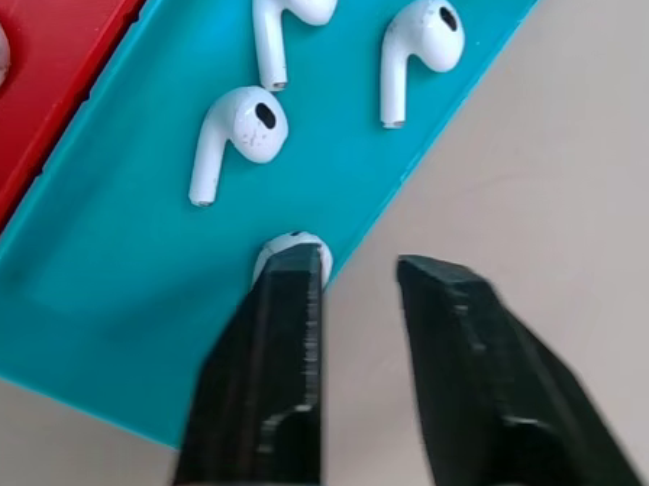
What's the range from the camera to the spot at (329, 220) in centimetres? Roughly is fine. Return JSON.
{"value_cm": 15}

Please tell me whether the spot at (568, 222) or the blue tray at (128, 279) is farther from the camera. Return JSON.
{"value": "spot at (568, 222)"}

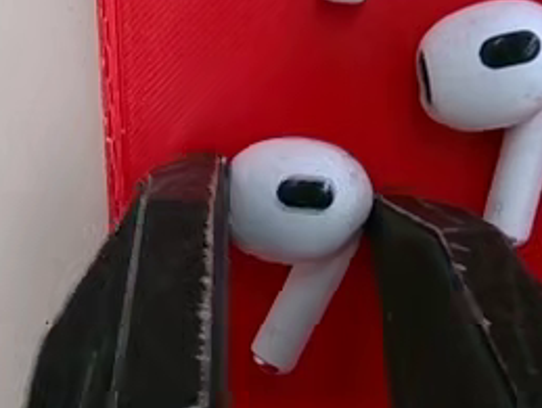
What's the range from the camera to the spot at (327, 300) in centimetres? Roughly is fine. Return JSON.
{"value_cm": 10}

